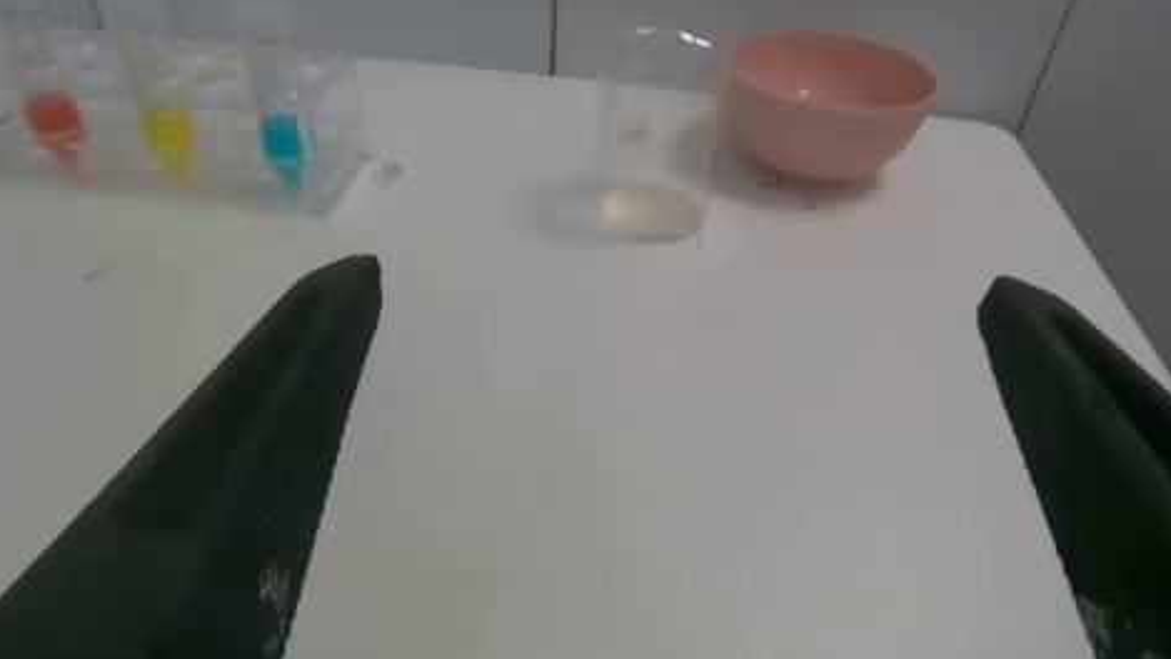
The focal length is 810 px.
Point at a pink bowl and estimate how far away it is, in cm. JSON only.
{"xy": [792, 68], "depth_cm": 60.9}
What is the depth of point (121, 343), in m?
0.40
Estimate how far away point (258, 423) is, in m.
0.09
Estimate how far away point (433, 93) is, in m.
0.64
